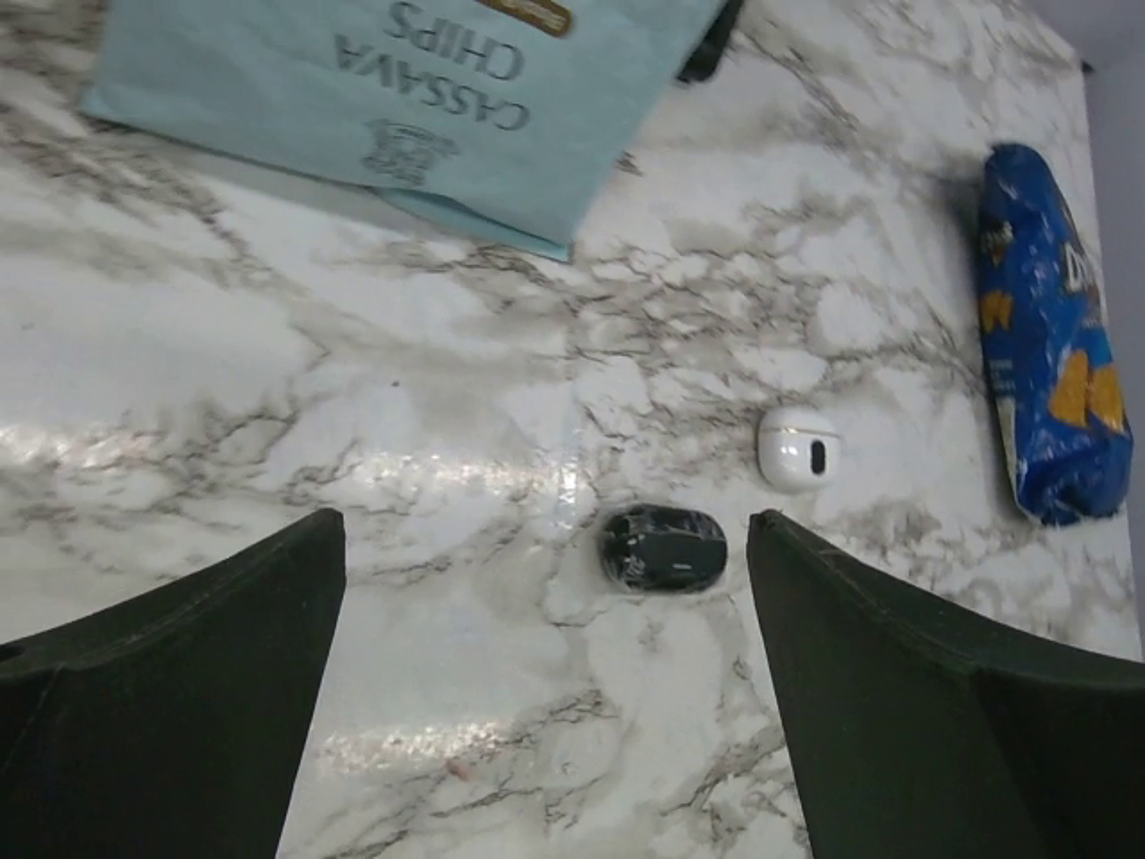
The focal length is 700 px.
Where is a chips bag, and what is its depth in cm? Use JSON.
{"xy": [1067, 437], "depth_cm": 50.5}
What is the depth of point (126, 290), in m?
0.236
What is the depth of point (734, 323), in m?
0.389
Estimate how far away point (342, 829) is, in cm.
25.0
